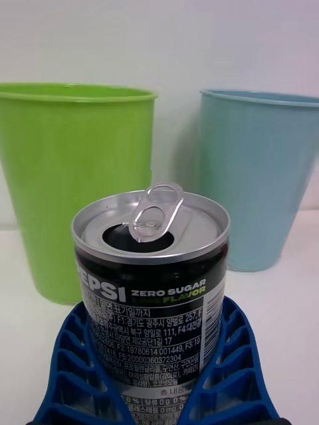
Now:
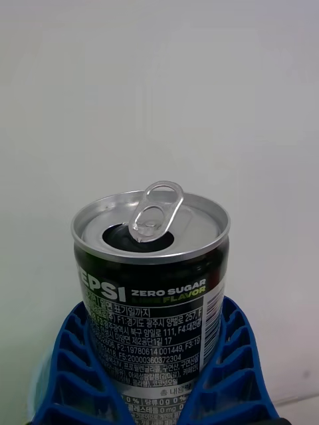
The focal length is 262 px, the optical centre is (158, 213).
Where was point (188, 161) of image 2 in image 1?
out of view
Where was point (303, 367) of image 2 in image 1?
out of view
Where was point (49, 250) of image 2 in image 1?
[194, 29]
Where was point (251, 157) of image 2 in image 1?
out of view
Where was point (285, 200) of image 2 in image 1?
out of view
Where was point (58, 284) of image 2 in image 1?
[197, 61]
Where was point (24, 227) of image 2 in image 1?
[180, 7]
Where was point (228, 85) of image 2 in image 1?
out of view
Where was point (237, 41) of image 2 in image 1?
out of view
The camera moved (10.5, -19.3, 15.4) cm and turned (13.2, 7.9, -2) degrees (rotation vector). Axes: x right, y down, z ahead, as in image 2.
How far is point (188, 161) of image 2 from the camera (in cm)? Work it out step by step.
Match in image 1: out of view, so can't triangulate
Depth ≈ 25.4 cm
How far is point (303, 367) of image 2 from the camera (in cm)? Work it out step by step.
Match in image 1: out of view, so can't triangulate
Depth ≈ 42.0 cm
